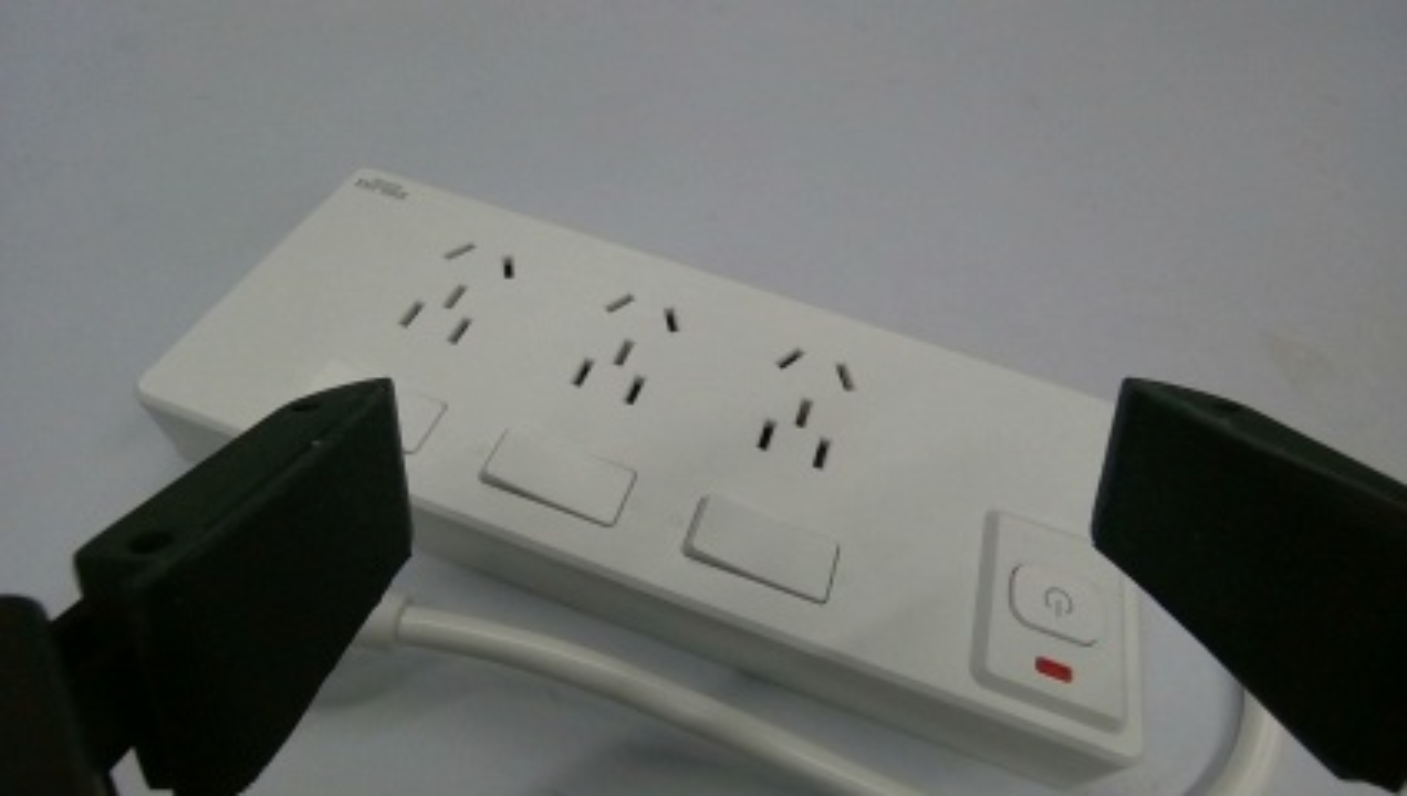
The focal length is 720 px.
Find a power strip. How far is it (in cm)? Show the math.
Location: (665, 482)
Edges: (239, 285), (1136, 613)
Apparent size = sqrt((1136 - 239)^2 + (613 - 285)^2) = 955 px
Real size ≈ 21.1 cm
Depth = focal length * real size / apparent size = 720 * 21.1 / 955 = 15.9 cm
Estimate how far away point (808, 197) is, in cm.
24.8
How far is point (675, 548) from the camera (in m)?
0.143
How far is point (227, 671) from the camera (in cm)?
6.1
